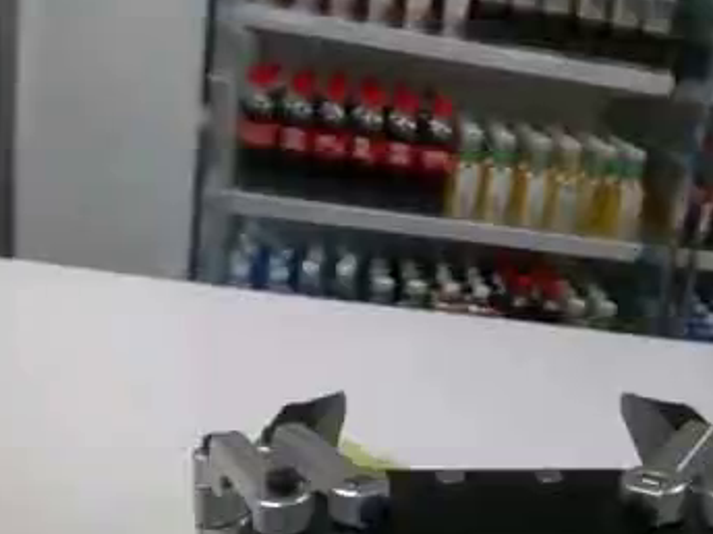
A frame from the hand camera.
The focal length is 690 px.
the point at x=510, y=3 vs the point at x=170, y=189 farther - The point at x=170, y=189
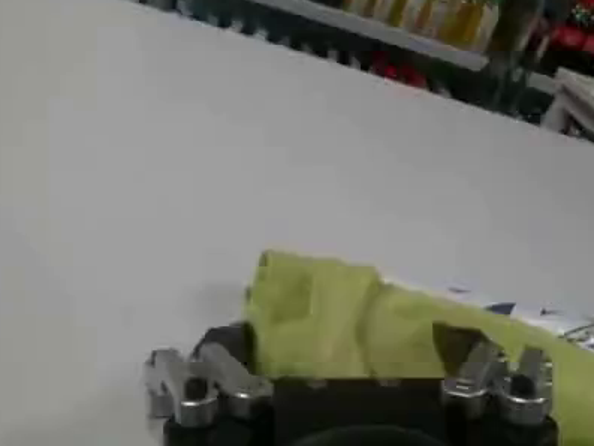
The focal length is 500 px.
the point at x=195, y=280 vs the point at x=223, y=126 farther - The point at x=223, y=126
